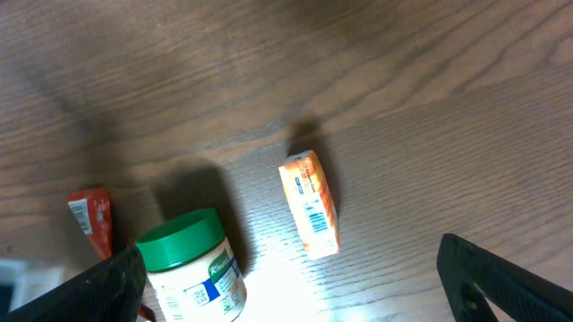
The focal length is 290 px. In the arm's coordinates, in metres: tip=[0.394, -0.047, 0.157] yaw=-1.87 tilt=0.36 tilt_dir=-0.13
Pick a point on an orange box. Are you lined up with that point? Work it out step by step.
Orange box: pixel (307, 191)
Spot straight below the gripper: (294, 196)
Gap right in the picture: about 0.009 m
Gap up in the picture: about 0.004 m
Picture right, in the arm's axes = (cos(yaw), sin(yaw)) = (cos(-1.87), sin(-1.87)) = (-0.295, -0.956)
Picture up, in the arm's axes = (-sin(yaw), cos(yaw)) = (0.956, -0.295)
Move = gap right * picture right + gap up * picture up = 0.009 * (-0.295, -0.956) + 0.004 * (0.956, -0.295) = (0.001, -0.010) m
Goal = tip + move = (0.394, -0.047) + (0.001, -0.010) = (0.395, -0.057) m
Distance to move = sqrt(0.001^2 + (-0.010)^2) = 0.010 m
Lined up (within 0.02 m)? 0.010 < 0.02, so yes
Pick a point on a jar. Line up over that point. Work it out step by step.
Jar: pixel (193, 273)
Spot straight below the gripper: (294, 196)
Gap right in the picture: about -0.072 m
Gap up in the picture: about -0.056 m
Picture right, in the arm's axes = (cos(yaw), sin(yaw)) = (cos(-1.87), sin(-1.87)) = (-0.295, -0.956)
Picture up, in the arm's axes = (-sin(yaw), cos(yaw)) = (0.956, -0.295)
Move = gap right * picture right + gap up * picture up = -0.072 * (-0.295, -0.956) + (-0.056) * (0.956, -0.295) = (-0.032, 0.085) m
Goal = tip + move = (0.394, -0.047) + (-0.032, 0.085) = (0.362, 0.038) m
Distance to move = sqrt((-0.032)^2 + 0.085^2) = 0.091 m
Lined up before the move (within 0.02 m)? 0.091 >= 0.02, so no
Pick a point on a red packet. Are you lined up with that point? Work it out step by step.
Red packet: pixel (88, 202)
Spot straight below the gripper: (294, 196)
Gap right in the picture: about -0.188 m
Gap up in the picture: about -0.018 m
Picture right, in the arm's axes = (cos(yaw), sin(yaw)) = (cos(-1.87), sin(-1.87)) = (-0.295, -0.956)
Picture up, in the arm's axes = (-sin(yaw), cos(yaw)) = (0.956, -0.295)
Move = gap right * picture right + gap up * picture up = -0.188 * (-0.295, -0.956) + (-0.018) * (0.956, -0.295) = (0.038, 0.185) m
Goal = tip + move = (0.394, -0.047) + (0.038, 0.185) = (0.432, 0.138) m
Distance to move = sqrt(0.038^2 + 0.185^2) = 0.189 m
Lined up (within 0.02 m)? 0.189 >= 0.02, so no
